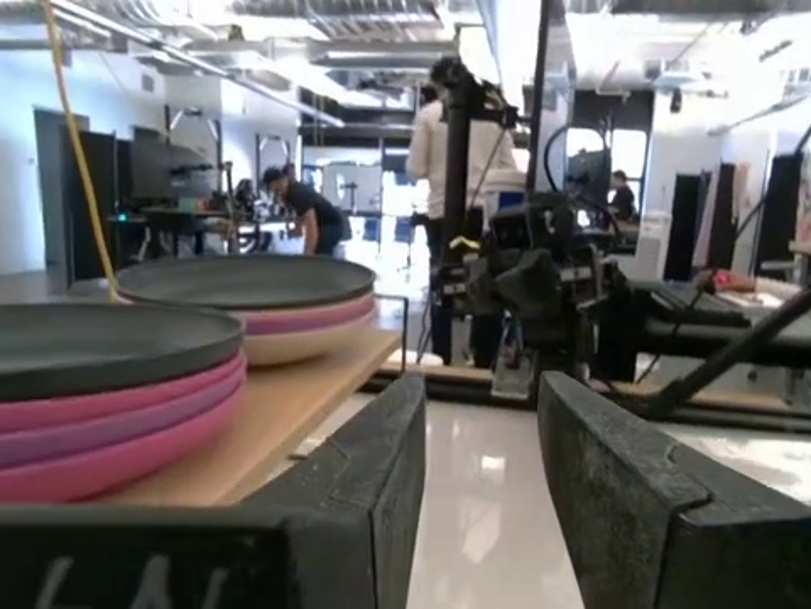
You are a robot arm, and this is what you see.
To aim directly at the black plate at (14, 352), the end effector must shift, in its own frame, down.
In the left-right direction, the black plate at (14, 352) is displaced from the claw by 22.9 cm to the left.
